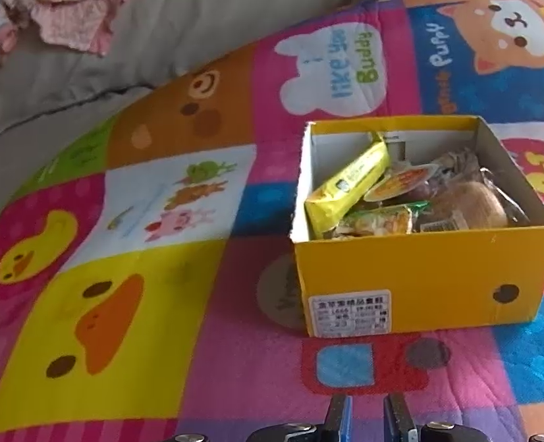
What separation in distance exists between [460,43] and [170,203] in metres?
0.382

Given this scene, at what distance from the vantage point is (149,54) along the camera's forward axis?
3.958ft

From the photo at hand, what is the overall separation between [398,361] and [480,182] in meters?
0.138

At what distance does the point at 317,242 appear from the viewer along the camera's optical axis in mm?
274

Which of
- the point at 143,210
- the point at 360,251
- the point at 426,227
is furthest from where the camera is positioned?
the point at 143,210

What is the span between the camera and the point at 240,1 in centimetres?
113.0

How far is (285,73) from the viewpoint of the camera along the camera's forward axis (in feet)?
1.884

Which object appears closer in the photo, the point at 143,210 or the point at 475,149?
the point at 475,149

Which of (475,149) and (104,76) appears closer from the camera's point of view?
(475,149)

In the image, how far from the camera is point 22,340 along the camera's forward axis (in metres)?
0.393

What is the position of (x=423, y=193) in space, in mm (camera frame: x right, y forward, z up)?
(105, 334, 20)

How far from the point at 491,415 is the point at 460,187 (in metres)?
0.159

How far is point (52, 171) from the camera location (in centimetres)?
64.3

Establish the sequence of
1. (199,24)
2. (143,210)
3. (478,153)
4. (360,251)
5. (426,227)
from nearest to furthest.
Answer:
(360,251)
(426,227)
(478,153)
(143,210)
(199,24)

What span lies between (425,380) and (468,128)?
0.244 m

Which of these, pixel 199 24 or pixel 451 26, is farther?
pixel 199 24

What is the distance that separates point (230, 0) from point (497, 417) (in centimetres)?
113.5

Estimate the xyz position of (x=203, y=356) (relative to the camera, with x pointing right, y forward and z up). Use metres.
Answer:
(-0.047, 0.315, -0.087)

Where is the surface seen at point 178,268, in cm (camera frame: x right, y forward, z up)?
(-7.9, 40.9, -3.8)

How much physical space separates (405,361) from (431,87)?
371 mm

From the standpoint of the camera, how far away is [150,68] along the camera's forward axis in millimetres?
1222

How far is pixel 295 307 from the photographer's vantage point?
1.134 ft

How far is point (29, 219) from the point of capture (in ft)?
1.990
